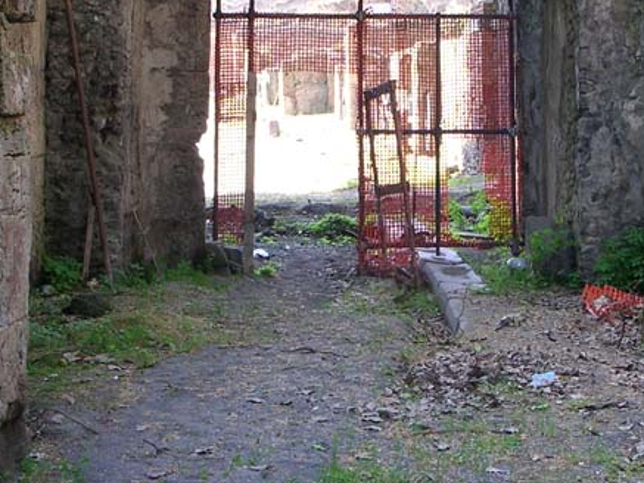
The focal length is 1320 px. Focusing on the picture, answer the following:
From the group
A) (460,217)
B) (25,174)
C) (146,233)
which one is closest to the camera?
(25,174)

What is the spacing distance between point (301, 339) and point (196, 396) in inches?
76.3

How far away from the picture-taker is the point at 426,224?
43.3ft

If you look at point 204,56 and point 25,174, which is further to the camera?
point 204,56

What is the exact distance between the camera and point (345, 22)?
12.9m

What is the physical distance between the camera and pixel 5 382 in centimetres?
522

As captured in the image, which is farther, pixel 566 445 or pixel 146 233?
pixel 146 233

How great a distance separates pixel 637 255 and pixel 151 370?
4.18m

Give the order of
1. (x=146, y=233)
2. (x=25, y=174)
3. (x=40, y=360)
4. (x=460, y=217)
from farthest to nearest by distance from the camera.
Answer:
(x=460, y=217), (x=146, y=233), (x=40, y=360), (x=25, y=174)

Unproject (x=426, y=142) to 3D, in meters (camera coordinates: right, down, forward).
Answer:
(1.36, -1.29, 17.16)

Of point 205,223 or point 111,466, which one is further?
point 205,223

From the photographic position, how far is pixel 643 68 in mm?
10180

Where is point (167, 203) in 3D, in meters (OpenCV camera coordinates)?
(-1.36, -0.33, 11.74)

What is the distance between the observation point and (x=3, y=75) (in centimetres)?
510

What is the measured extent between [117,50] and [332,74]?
21.2 metres

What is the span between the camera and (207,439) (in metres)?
6.21

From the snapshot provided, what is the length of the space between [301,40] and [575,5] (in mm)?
3213

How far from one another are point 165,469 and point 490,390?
2179 millimetres

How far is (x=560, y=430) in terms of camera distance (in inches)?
247

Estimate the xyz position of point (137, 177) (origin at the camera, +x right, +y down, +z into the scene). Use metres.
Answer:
(-1.54, -0.54, 11.19)

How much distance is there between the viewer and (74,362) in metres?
7.81

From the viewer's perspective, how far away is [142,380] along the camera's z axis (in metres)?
7.48

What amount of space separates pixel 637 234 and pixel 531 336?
211 centimetres
